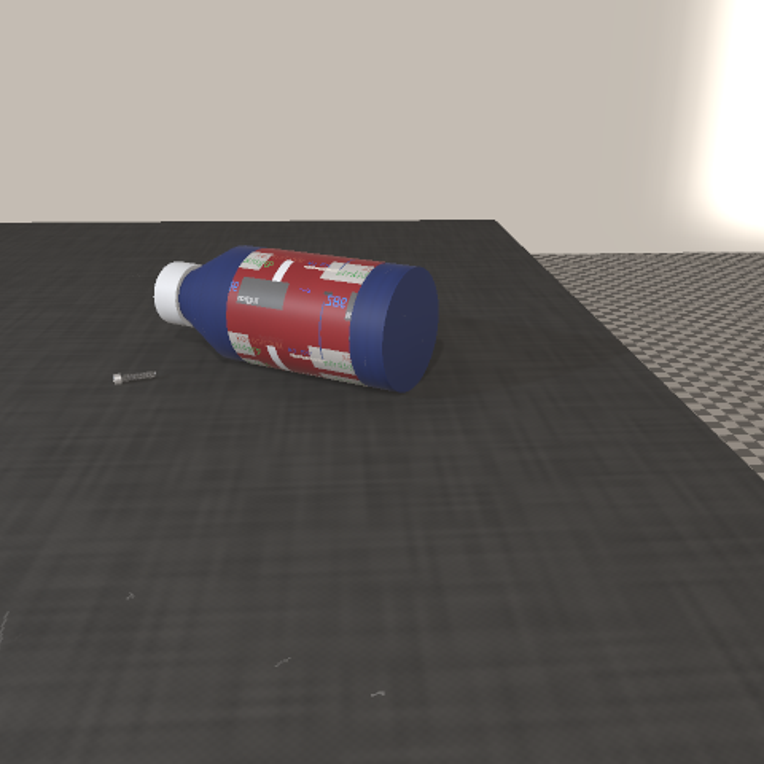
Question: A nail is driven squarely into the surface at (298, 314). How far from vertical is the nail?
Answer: 73 deg

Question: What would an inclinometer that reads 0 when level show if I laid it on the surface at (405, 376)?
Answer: 90 deg

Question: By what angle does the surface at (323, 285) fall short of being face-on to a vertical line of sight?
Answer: 43 deg

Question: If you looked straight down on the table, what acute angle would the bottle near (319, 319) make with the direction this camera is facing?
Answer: 62 deg

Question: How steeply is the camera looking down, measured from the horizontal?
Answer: 21 deg

